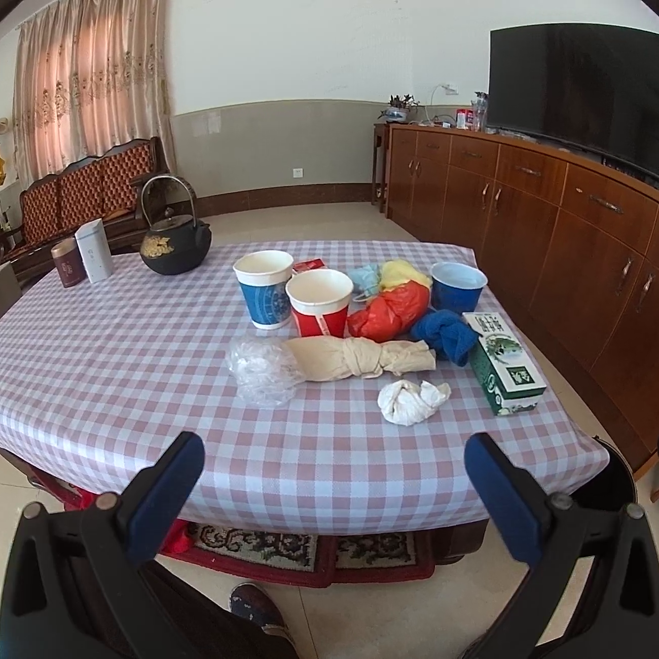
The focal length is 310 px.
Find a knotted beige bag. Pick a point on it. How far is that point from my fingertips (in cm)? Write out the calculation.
Where the fingertips would meet: pixel (330, 425), depth ≈ 13.1 cm
Knotted beige bag: pixel (351, 357), depth ≈ 30.1 cm
Ahead = object depth − fingertip depth = 30.1 − 13.1 = 17.0 cm
Right of the fingertips ≈ 2.0 cm
Down from the fingertips ≈ -2.3 cm
Straight-line distance = √(ahead² + right² + down²) = √(17.0² + 2.0² + (-2.3)²) = 17.3 cm
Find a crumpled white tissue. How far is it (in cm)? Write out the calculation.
Pixel: (411, 400)
Edge pixels: (377, 400), (441, 405)
Span in pixels = √((441 − 377)² + (405 − 400)²) = 64 px
Real span ≈ 5.8 cm
Distance from the camera = focal length × real span ÷ span in pixels = 310 × 5.8 ÷ 64 = 28.1 cm
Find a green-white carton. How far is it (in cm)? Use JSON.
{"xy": [504, 363], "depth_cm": 28.1}
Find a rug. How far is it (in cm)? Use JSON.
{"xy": [289, 552], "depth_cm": 46.0}
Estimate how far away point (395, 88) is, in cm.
200.2
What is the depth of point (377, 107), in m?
2.09
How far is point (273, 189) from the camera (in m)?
2.44
